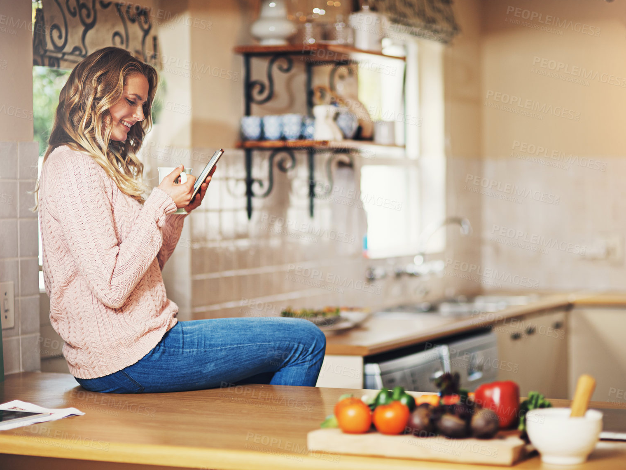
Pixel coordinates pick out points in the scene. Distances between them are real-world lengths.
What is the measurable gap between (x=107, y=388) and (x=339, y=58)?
5.57 ft

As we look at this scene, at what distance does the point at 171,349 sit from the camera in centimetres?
179

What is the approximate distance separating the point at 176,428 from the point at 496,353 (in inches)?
82.2

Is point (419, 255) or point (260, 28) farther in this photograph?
point (419, 255)

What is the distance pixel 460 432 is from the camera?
4.27ft

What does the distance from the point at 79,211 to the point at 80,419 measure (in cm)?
45

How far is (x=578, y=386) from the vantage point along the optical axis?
4.28ft

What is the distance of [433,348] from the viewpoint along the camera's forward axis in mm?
2938

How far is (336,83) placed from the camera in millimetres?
3433

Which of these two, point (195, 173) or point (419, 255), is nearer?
point (195, 173)

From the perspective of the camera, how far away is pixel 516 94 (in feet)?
14.7

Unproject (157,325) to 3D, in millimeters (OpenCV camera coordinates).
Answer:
(-359, 209, 1787)

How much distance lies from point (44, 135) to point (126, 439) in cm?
120

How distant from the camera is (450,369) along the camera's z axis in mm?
3012

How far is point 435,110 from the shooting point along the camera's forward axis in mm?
4176

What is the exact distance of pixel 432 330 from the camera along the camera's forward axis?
9.58ft

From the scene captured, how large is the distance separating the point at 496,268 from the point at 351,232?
1339mm

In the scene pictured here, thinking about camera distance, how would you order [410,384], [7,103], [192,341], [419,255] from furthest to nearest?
[419,255] > [410,384] > [7,103] > [192,341]

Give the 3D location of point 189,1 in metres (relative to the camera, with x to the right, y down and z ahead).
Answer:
(-0.44, -0.83, 2.76)

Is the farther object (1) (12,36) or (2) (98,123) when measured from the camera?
(1) (12,36)

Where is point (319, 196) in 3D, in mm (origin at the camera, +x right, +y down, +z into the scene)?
(28, -167, 3371)

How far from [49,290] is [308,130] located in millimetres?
1353

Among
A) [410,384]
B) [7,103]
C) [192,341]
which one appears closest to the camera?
[192,341]
